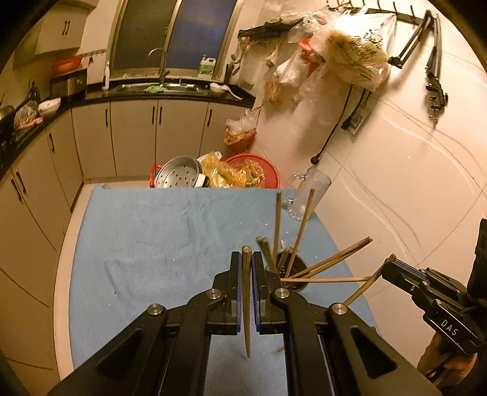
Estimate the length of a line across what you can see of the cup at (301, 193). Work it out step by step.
Real size ≈ 16.1 cm
Endpoints: (288, 213), (317, 169)
Size in pixels = √((317 - 288)² + (213 - 169)²) = 53 px
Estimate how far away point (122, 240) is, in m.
0.346
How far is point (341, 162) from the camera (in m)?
0.621
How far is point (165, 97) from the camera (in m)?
1.027
